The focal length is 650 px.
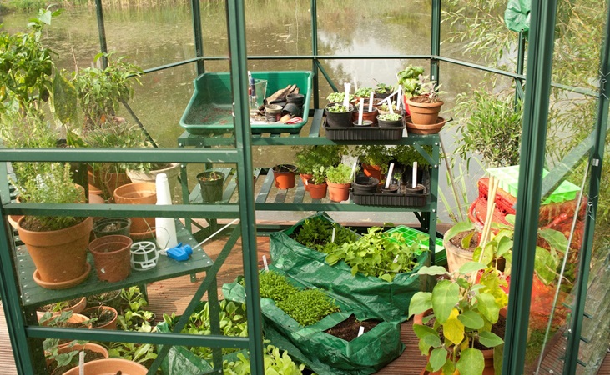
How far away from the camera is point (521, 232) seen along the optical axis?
88.6 inches

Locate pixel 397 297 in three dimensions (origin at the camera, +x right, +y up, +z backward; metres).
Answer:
(0.55, -0.65, -3.84)

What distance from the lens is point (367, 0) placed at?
506 centimetres

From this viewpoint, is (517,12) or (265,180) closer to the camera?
(517,12)

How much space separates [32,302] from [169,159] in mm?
787

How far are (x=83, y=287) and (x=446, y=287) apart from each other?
1.52m

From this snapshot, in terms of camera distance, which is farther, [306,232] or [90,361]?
[306,232]

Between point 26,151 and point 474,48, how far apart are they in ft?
13.3

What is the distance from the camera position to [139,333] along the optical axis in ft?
7.88

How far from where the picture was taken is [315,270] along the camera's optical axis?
161 inches

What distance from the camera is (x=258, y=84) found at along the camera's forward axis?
4.59m

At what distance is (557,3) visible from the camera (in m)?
2.01

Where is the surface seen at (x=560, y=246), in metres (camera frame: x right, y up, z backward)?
(0.95, -0.22, -2.43)

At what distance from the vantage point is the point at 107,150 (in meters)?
2.23

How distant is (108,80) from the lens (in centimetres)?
225

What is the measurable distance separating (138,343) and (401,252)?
6.37 feet

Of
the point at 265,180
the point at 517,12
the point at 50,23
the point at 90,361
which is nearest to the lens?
the point at 50,23

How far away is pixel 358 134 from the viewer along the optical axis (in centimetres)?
405

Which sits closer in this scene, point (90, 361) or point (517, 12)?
point (90, 361)

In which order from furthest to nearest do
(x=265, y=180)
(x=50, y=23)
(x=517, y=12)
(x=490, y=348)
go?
(x=265, y=180)
(x=517, y=12)
(x=490, y=348)
(x=50, y=23)

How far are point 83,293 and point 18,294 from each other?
0.82 ft

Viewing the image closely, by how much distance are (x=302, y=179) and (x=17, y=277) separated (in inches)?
99.4

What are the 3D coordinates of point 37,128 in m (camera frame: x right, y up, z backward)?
(-0.92, 0.20, -2.25)
